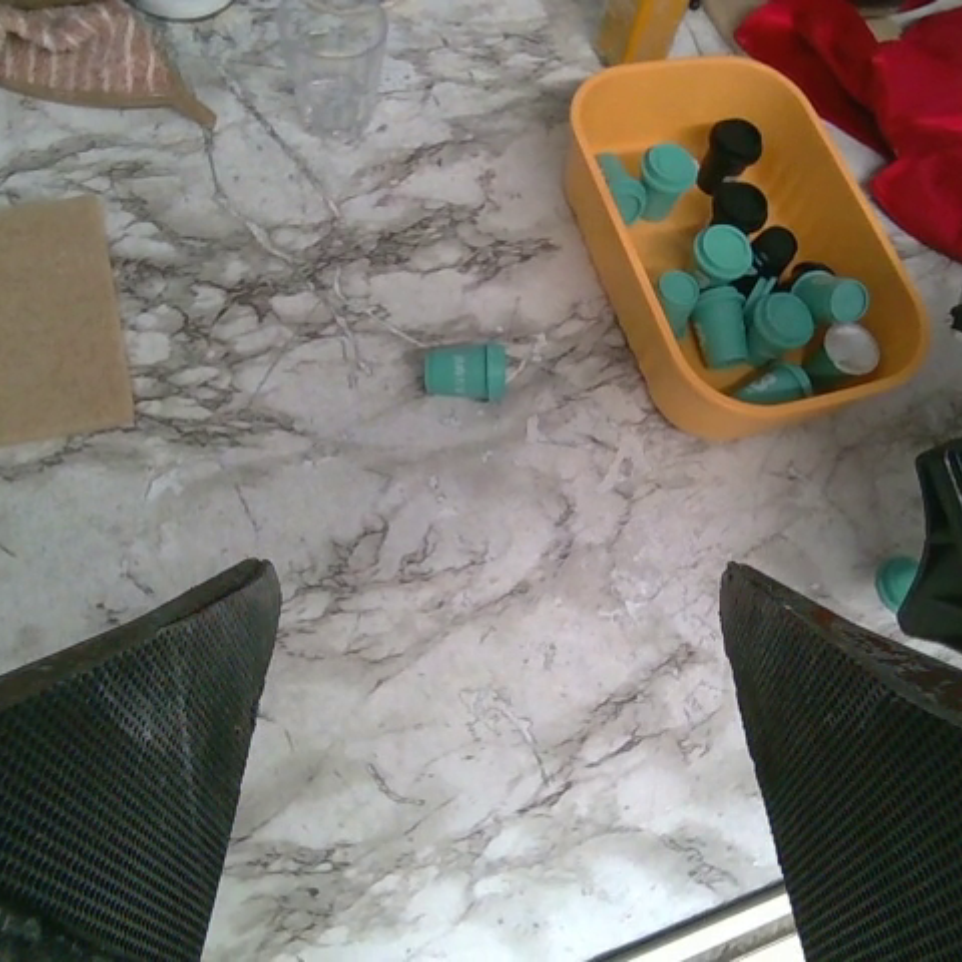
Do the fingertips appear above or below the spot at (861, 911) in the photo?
above
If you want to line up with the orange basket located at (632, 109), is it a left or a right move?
right
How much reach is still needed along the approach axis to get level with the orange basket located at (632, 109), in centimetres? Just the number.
42.6
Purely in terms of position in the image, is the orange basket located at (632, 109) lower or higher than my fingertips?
higher
